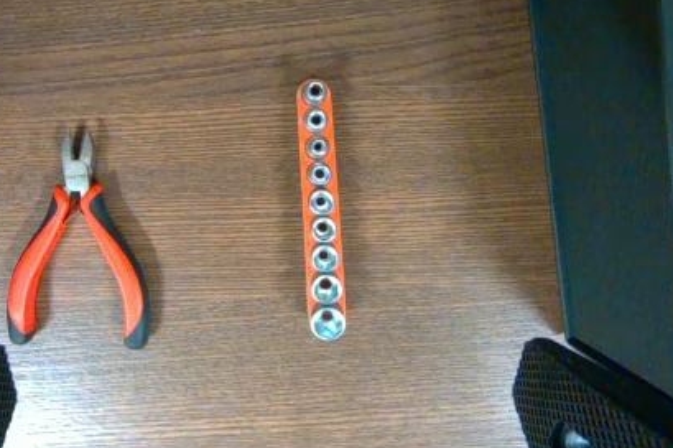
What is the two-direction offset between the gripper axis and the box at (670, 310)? 14.2 cm to the right, 5.1 cm down
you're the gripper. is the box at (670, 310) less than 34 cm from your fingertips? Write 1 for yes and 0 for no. 1
